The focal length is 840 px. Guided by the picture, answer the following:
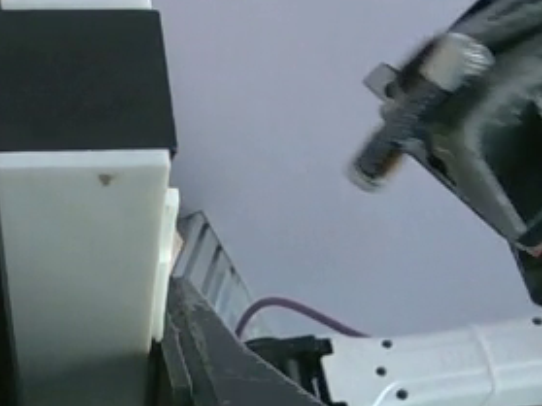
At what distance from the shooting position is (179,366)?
105mm

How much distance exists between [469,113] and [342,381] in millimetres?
399

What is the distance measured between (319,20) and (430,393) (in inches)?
14.71

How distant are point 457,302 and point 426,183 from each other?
0.459 ft

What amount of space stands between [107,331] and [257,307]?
2.694ft

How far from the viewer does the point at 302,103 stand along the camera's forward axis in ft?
2.769

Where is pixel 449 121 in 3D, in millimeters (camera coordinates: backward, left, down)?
(-202, -39, -19)

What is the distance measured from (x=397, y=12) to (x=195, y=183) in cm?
26.6

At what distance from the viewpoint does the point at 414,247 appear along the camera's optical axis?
0.902 metres

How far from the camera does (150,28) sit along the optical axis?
0.319 ft

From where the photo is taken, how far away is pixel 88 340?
0.104 m

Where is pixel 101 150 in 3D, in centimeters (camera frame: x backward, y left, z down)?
(-8.4, 1.7, -0.5)

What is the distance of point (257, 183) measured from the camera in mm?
890

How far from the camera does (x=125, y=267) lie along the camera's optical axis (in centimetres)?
9.5

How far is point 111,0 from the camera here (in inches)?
3.92

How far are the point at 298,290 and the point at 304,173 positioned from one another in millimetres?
140

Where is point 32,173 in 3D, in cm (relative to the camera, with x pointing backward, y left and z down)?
(-8.3, 2.4, -0.3)

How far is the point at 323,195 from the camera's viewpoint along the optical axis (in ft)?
2.911
